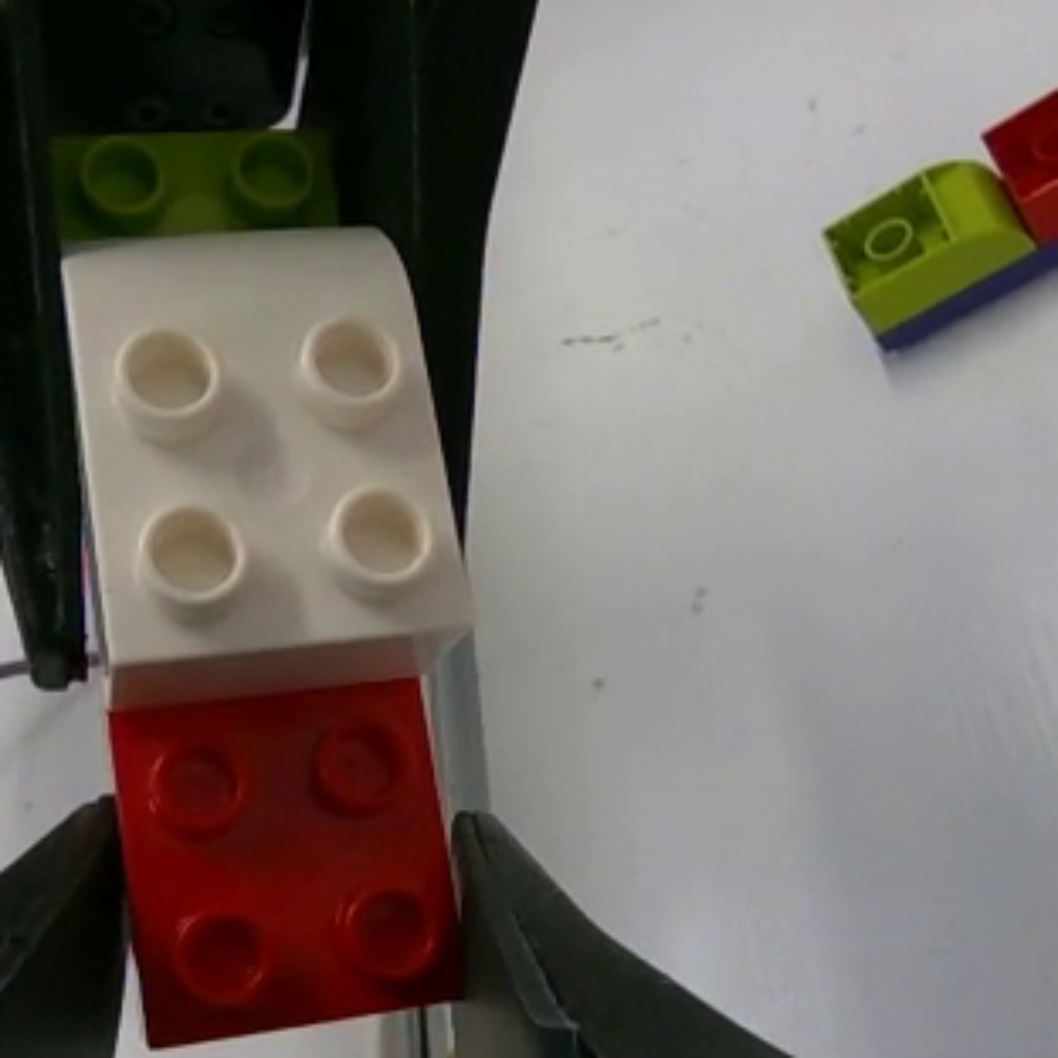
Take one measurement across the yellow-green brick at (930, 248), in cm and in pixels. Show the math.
Actual size ≈ 3.6 cm
Edge pixels: (895, 186), (955, 293)
Size in the image = √((955 − 895)² + (293 − 186)²) = 123 px
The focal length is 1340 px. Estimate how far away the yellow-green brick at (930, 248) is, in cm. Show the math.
Depth = focal length × actual size ÷ size in the image = 1340 × 3.6 ÷ 123 = 39.2 cm
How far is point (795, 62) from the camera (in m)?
0.475
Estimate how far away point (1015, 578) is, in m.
0.346
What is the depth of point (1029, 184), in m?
0.359
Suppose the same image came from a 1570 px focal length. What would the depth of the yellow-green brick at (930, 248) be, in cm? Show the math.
Depth = focal length × actual size ÷ size in the image = 1570 × 3.6 ÷ 123 = 46.0 cm
